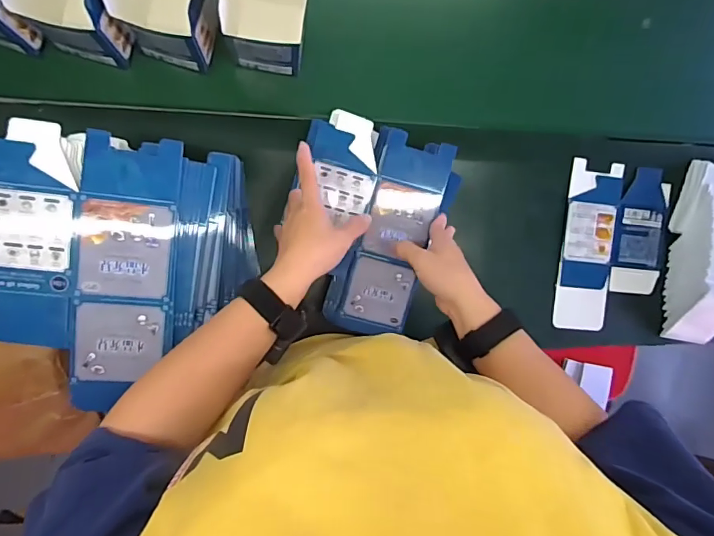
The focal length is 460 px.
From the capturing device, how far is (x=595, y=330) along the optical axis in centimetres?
66.0

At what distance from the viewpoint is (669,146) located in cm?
64.8

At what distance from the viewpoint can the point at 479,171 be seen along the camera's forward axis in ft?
2.087

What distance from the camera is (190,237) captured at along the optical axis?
431mm

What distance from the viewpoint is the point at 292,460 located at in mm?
247

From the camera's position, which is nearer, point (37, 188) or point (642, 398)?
point (37, 188)

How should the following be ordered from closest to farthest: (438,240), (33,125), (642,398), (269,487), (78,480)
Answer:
(269,487) < (78,480) < (33,125) < (438,240) < (642,398)

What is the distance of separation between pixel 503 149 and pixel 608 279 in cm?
24.0

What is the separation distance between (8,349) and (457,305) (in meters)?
0.428

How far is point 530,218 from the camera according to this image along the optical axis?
641mm

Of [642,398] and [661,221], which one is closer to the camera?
[661,221]

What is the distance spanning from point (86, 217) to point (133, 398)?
0.163m

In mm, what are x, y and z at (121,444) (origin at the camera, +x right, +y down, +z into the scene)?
(-165, 123, 323)

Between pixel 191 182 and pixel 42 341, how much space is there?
193 mm

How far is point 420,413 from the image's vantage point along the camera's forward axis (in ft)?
0.894

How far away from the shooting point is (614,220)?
25.63 inches

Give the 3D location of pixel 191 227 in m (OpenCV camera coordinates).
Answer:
(-0.154, -0.037, 0.430)

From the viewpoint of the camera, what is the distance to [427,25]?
2.049 feet

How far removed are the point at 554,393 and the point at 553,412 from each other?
17 mm

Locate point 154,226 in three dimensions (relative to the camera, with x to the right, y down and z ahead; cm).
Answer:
(-18.1, -3.7, 41.3)

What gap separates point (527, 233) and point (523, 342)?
0.246 metres

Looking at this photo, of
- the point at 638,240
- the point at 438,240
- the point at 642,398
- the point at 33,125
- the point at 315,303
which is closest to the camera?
the point at 33,125

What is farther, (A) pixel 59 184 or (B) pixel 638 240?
(B) pixel 638 240
